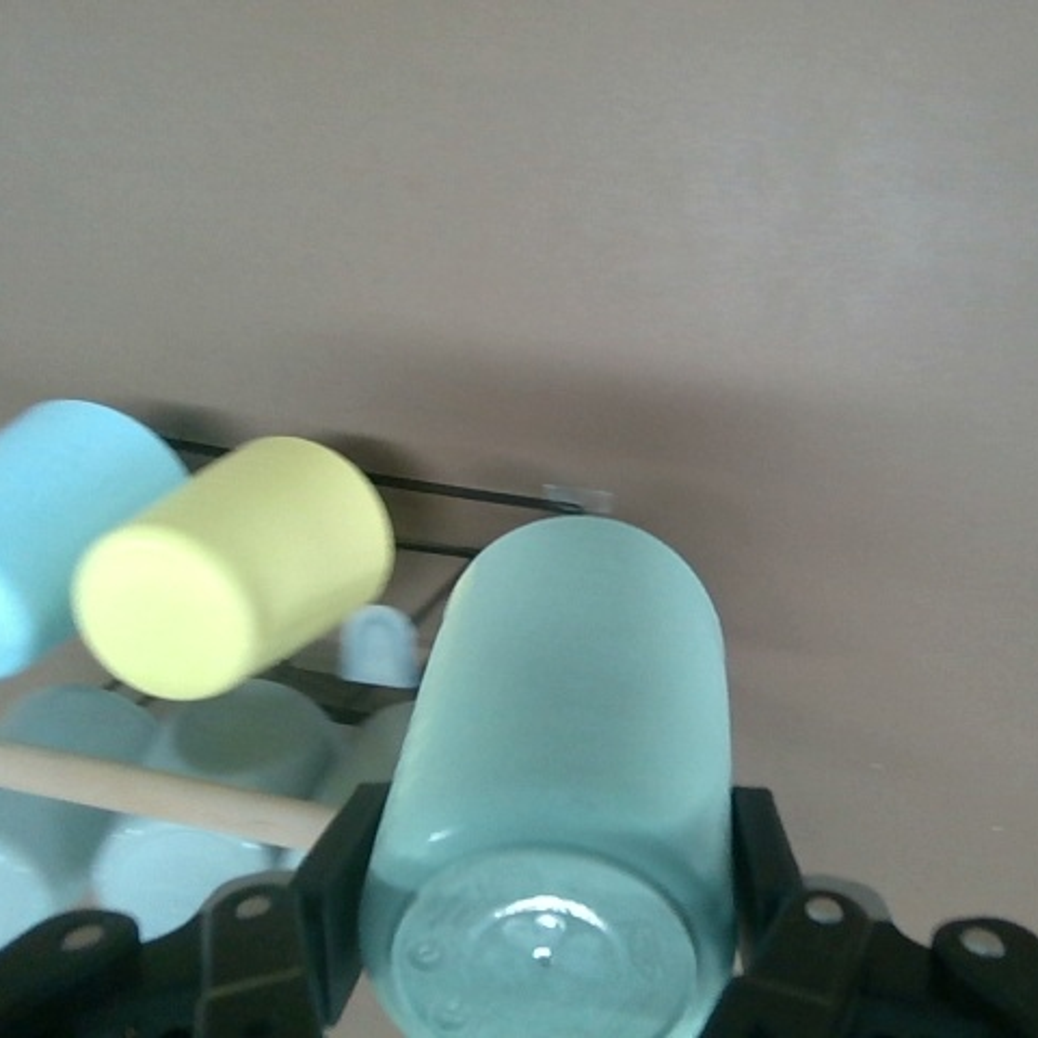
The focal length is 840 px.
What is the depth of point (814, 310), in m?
0.36
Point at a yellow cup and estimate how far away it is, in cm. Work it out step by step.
Location: (236, 563)
Edge pixels: (99, 661), (369, 481)
Span in pixels = sqrt((369 - 99)**2 + (661 - 481)**2) = 324 px
Actual span ~ 10.4 cm
Depth = focal length * actual span / span in pixels = 840 * 10.4 / 324 = 27.0 cm
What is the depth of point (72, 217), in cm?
38.2
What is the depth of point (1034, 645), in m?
0.39
